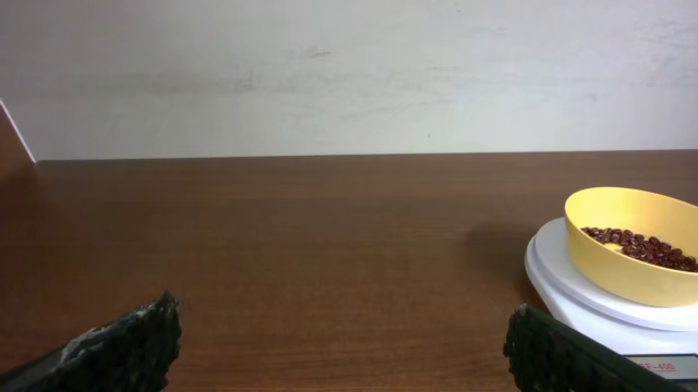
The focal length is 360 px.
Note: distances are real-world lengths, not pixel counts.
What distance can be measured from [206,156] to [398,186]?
0.345 metres

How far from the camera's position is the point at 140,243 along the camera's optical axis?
40.7 cm

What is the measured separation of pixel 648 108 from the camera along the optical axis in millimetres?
589

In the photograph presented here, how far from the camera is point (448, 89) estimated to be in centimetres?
57.2

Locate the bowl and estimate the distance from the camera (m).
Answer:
(639, 277), 0.248 m

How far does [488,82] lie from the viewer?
566 mm

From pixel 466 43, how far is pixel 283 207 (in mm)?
370

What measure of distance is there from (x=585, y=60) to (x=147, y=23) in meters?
0.672

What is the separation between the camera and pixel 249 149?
619 millimetres

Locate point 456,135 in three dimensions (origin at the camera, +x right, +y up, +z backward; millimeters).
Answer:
(184, 106, -610)

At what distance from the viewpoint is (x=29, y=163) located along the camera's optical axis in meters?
0.615

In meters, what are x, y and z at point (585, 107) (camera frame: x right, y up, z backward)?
(0.394, 0.150, -0.587)

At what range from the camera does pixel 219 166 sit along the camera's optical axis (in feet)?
1.950

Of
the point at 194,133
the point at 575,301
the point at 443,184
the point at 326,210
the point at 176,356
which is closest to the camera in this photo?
the point at 176,356

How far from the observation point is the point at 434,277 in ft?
1.159

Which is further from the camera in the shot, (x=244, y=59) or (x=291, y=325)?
(x=244, y=59)

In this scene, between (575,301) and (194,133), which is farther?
(194,133)

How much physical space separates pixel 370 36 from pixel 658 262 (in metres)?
0.444
